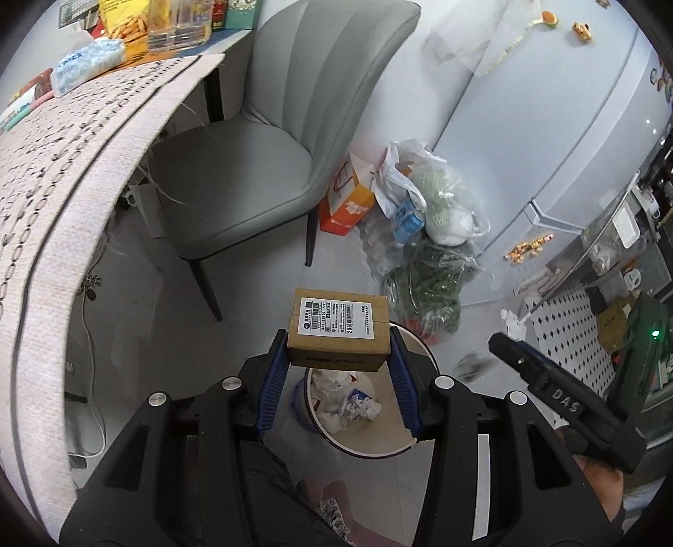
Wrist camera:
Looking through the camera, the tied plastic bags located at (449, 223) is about 69.2 cm away.
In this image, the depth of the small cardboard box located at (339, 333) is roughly 11.1 cm.
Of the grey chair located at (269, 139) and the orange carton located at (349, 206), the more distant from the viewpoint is the orange carton.
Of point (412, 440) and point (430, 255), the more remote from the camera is point (430, 255).
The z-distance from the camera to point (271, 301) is 86.9 cm.
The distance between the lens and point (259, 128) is 64.5 cm.
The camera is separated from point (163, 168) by 49.3 cm.
